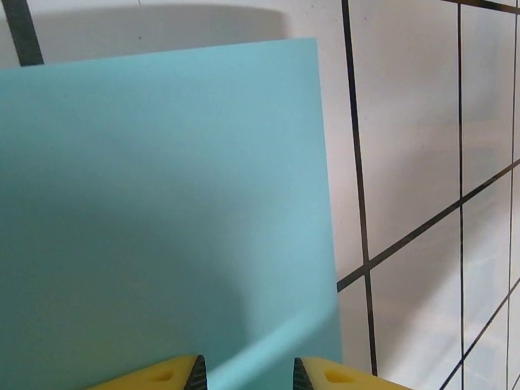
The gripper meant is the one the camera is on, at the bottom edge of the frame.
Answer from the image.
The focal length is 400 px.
[INFO] vertical error from the gripper's centerline to the turquoise paper at [129, 210], wrist view (m; use signs: + is up): 0.040
[INFO] the turquoise paper at [129, 210] side-to-side offset from the fingertips (m; count right as positive): -0.025
[INFO] fingers to the turquoise paper at [129, 210] forward along the gripper's axis (m): 0.006
